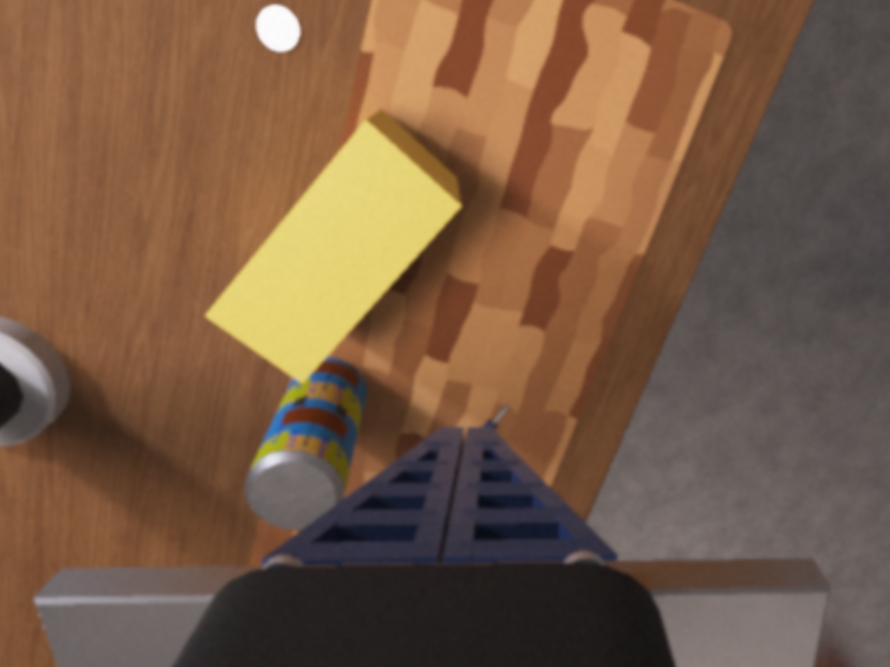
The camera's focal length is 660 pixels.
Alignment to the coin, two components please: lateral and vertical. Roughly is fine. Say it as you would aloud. Left: thirteen centimetres, up: ten centimetres
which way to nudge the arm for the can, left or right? Left
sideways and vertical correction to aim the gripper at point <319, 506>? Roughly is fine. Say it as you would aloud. Left: ten centimetres, down: fifteen centimetres
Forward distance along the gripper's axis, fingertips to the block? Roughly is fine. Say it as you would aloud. Twenty-three centimetres
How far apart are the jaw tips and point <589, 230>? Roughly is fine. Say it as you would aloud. Thirty-five centimetres
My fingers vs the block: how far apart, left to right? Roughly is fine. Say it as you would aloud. Left: eight centimetres
